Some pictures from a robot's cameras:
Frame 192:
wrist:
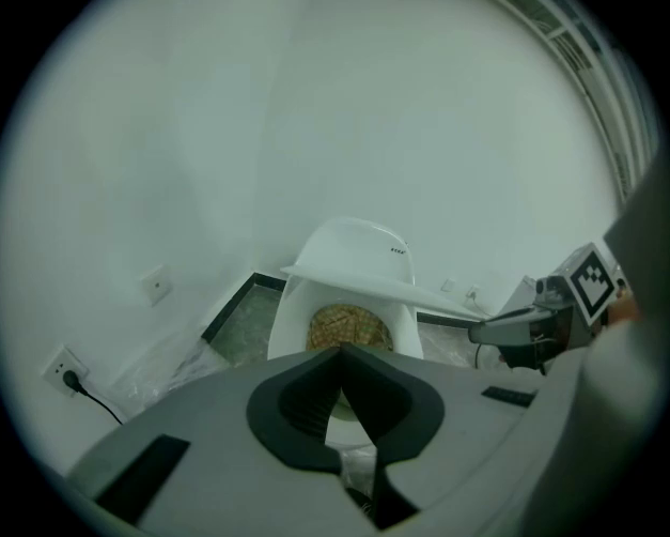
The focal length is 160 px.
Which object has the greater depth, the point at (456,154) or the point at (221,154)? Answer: The point at (456,154)
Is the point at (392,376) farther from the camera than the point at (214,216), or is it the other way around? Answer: The point at (214,216)
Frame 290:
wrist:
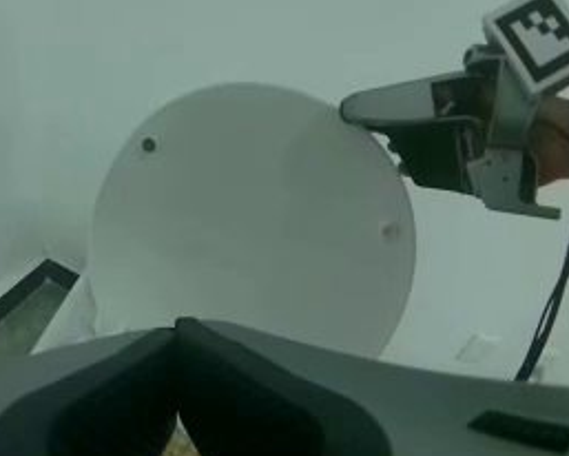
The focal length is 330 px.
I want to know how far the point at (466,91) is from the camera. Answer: About 0.225 m
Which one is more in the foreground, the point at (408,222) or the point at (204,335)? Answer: The point at (204,335)
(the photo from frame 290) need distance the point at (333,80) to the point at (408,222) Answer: About 0.375 m
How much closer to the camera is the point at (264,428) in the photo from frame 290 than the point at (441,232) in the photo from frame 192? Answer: 0.658 m
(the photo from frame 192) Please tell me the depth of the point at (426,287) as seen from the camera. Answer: About 0.897 m
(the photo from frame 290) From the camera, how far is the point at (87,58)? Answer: About 0.556 m
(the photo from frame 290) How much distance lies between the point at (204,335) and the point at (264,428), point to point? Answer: About 0.033 m
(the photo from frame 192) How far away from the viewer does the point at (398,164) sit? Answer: About 0.612 m
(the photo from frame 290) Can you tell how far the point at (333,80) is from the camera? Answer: About 0.583 m
